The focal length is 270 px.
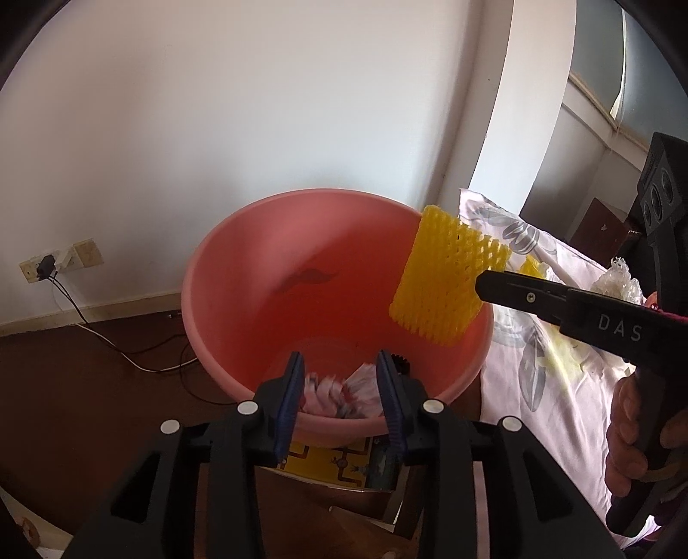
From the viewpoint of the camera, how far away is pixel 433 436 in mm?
70

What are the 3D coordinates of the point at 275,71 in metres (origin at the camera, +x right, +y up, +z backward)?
(-0.131, 0.430, -0.370)

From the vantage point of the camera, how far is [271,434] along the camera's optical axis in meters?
0.072

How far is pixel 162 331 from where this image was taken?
2.279 ft

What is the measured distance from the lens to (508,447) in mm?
57

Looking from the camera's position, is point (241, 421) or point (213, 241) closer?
point (241, 421)

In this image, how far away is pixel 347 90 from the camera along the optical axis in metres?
0.439

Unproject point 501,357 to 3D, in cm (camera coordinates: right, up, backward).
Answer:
(12.2, -5.0, -17.3)

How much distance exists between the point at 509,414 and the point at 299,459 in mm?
257

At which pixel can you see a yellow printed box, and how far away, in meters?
(335, 465), 0.286 meters

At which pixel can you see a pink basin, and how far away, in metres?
(223, 267), 0.206 metres

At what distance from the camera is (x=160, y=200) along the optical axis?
49.0 cm

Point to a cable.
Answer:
[87, 324]

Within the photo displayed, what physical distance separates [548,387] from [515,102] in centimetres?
62.1

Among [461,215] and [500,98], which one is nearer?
[461,215]

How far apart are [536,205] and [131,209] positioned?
161.1cm

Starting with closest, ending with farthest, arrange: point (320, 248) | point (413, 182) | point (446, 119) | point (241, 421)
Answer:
point (241, 421), point (320, 248), point (446, 119), point (413, 182)

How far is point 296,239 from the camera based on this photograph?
10.89 inches

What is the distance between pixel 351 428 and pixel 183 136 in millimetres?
593

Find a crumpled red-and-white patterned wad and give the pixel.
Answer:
[339,393]

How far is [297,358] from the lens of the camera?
10.8 centimetres
